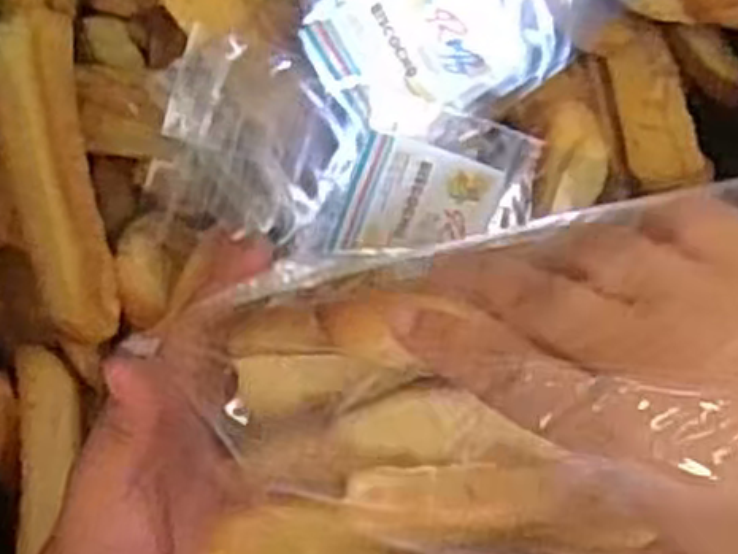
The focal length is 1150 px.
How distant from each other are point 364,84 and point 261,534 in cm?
22.4

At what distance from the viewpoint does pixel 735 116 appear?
23.40 inches

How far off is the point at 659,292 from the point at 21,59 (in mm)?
350

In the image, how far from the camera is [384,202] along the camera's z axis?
561 millimetres

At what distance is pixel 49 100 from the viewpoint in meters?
0.541

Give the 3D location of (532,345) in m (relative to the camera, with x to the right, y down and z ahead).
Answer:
(0.043, 0.018, 0.298)

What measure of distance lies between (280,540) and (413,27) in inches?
9.67

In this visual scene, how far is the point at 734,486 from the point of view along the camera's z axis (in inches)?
10.30

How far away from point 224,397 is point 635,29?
0.323 meters

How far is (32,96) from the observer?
0.533 metres

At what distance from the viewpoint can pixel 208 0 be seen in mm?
532

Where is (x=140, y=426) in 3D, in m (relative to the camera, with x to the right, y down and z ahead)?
(-0.075, 0.050, 0.385)

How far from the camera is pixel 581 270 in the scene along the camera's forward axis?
0.303 metres

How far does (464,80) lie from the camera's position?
0.548 meters

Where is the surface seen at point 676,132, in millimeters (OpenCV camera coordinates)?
(162, -76, 600)

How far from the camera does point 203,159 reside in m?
0.527

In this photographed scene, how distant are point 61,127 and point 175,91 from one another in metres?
0.064

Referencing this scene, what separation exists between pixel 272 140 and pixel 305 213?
0.040 m
